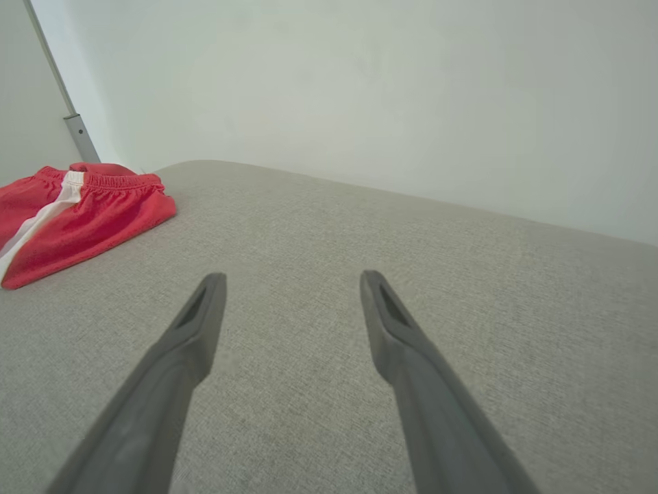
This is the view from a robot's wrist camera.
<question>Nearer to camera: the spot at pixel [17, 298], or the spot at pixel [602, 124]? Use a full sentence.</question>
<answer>Weighing the spot at pixel [17, 298] against the spot at pixel [602, 124] for camera distance, the nearer is the spot at pixel [17, 298].</answer>
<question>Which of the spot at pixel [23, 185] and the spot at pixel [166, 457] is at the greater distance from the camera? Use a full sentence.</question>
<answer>Between the spot at pixel [23, 185] and the spot at pixel [166, 457], the object deeper in the scene is the spot at pixel [23, 185].</answer>
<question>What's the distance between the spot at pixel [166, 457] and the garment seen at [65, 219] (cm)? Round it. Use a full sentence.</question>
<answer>The spot at pixel [166, 457] and the garment seen at [65, 219] sit about 35 centimeters from each other.</answer>
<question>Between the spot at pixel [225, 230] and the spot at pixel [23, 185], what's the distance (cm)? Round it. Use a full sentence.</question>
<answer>The straight-line distance between the spot at pixel [225, 230] and the spot at pixel [23, 185] is 22 centimeters.</answer>
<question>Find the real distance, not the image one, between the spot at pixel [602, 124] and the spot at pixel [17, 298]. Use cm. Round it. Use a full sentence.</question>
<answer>Measured point to point, the spot at pixel [602, 124] and the spot at pixel [17, 298] are 66 centimeters apart.</answer>
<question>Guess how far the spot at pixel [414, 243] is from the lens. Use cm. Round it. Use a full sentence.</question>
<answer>The distance between the lens and the spot at pixel [414, 243] is 31 centimeters.</answer>
